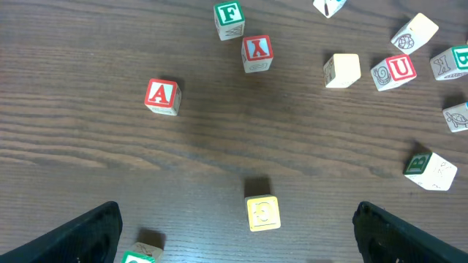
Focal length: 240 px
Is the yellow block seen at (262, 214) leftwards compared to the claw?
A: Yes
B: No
B
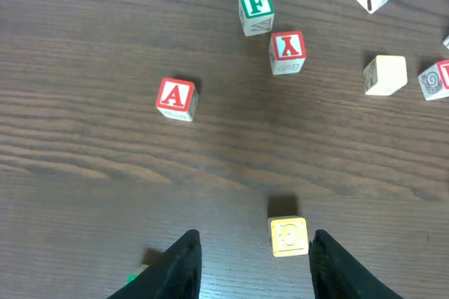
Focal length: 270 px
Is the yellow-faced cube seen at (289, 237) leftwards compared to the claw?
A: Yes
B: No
B
